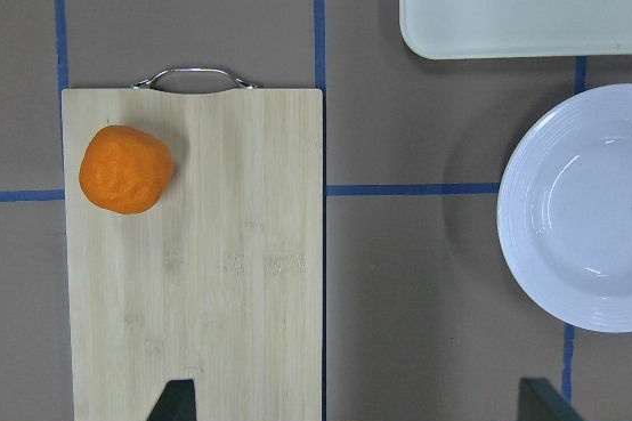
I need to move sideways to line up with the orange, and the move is 6.4 inches left.
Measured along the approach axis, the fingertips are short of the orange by 10.6 inches.
